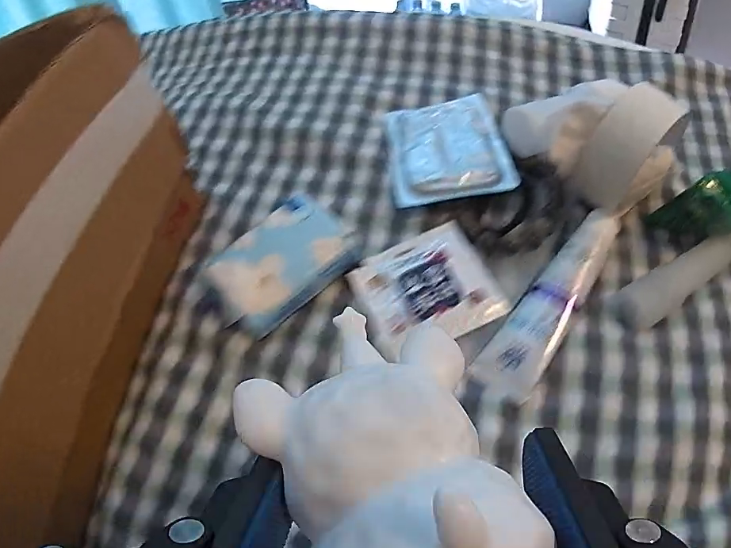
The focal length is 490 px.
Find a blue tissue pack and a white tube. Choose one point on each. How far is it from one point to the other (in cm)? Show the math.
Blue tissue pack: at (296, 251), depth ≈ 24.5 cm
White tube: at (517, 355), depth ≈ 22.7 cm
Difference in the image plane ≈ 12.1 cm
Depth difference = 24.5 - 22.7 = 1.8 cm
Straight-line distance = √(difference in the image plane² + depth difference²) = √(12.1² + 1.8²) = 12.2 cm
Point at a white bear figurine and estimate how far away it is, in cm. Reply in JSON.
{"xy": [420, 534], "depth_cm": 7.3}
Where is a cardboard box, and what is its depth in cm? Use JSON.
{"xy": [15, 323], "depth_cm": 14.0}
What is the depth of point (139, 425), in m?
0.211
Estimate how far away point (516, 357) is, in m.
0.227
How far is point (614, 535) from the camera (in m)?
0.075
